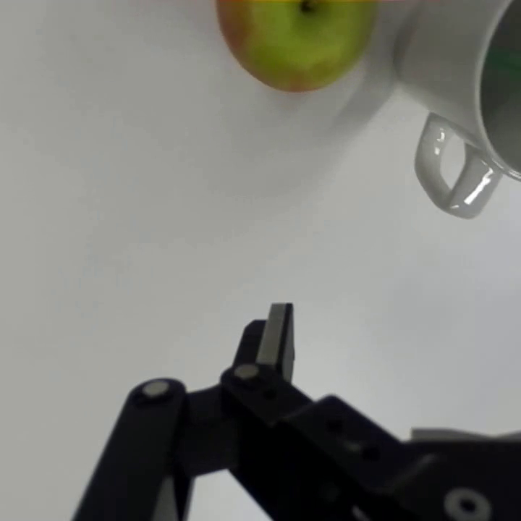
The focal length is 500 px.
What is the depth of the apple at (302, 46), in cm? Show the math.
True span ≈ 5.7 cm
Opposite edges: (228, 46), (365, 46)
Apparent span = 365 − 228 = 137 px
Depth = focal length × true span ÷ apparent span = 500 × 5.7 ÷ 137 = 20.8 cm
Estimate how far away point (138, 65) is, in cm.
23.9
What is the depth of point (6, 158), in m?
0.242
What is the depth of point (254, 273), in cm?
30.5
